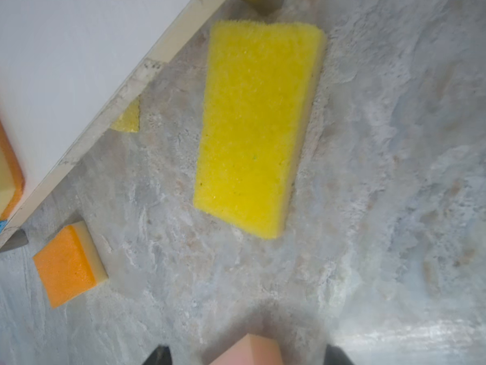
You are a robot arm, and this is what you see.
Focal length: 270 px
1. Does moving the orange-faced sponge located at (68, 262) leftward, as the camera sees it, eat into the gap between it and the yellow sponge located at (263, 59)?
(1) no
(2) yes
1
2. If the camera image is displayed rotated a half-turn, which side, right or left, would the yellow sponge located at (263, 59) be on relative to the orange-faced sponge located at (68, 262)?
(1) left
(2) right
1
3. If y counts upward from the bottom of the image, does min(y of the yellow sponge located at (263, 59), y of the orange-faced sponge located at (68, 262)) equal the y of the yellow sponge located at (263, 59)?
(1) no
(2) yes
1
